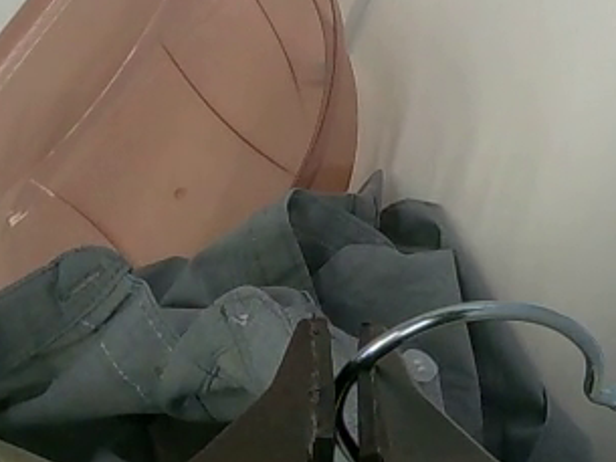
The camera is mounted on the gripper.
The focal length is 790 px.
The camera sees pixel (85, 200) at a depth of 0.703 metres.
The camera sees pixel (518, 412) at a depth of 0.455 metres.
The distance from the camera to pixel (564, 128) is 0.525 metres.
The camera sees pixel (188, 107) at a depth of 0.676 metres.
Pixel (370, 47) lies at roughly 0.618 metres from the camera.
From the lens, pixel (63, 134) is about 0.722 metres away.
The distance of pixel (564, 128) from pixel (85, 200) is about 0.410 metres.
The camera is separated from pixel (425, 426) by 0.092 metres.
